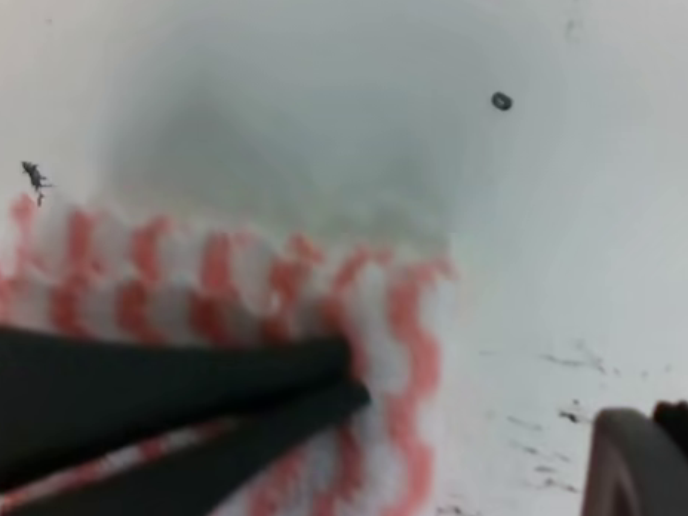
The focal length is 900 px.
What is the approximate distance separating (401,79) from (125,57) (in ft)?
0.191

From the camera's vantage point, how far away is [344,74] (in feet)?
0.597

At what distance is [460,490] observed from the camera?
0.188 m

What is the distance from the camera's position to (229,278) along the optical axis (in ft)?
0.626

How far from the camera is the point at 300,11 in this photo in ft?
0.597

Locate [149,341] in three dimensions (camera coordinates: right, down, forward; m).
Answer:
(-0.043, 0.018, 0.195)

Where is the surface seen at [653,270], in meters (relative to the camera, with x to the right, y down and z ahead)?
(0.059, 0.003, 0.177)

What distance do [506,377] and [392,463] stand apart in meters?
0.030

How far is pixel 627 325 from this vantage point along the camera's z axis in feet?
0.588

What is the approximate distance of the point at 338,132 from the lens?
0.183 meters

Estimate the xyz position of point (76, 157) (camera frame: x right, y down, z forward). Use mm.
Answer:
(-58, -22, 193)

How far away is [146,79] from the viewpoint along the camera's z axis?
0.189 metres

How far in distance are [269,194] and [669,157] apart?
0.078 meters

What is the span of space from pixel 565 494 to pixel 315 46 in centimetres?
10.3

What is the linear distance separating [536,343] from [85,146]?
0.338ft

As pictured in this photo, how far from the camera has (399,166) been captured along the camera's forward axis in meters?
0.182

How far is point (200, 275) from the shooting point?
0.192 m

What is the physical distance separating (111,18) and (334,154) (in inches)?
2.17
